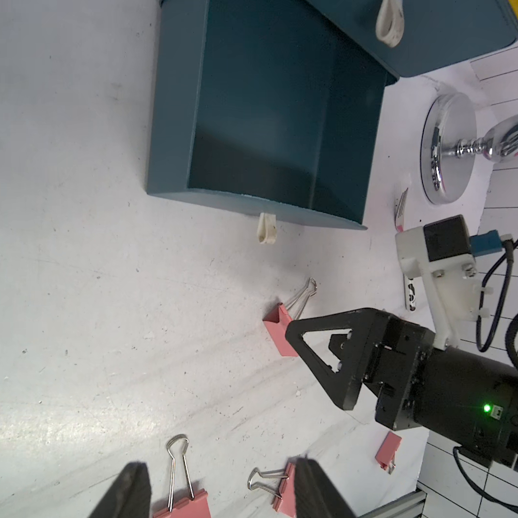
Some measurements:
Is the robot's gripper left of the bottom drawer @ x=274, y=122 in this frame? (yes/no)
Yes
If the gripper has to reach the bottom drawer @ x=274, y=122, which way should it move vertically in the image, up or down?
Up
